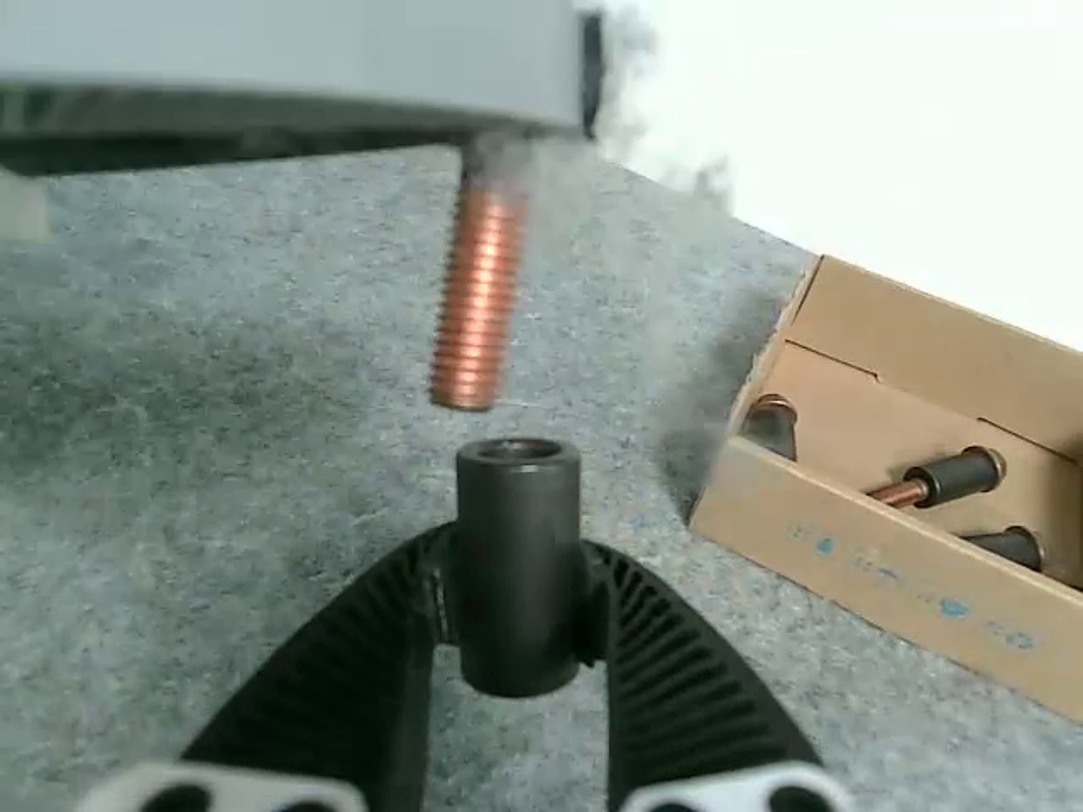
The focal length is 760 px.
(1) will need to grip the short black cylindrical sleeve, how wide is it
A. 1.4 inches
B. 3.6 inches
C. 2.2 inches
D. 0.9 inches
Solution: D
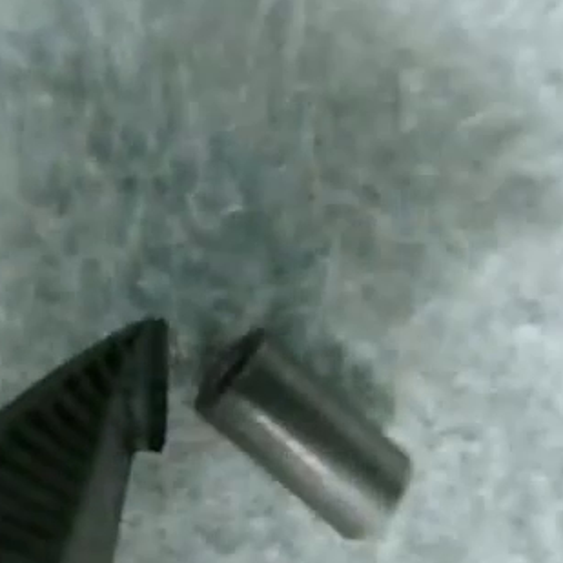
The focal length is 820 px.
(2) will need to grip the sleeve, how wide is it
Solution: 0.7 inches
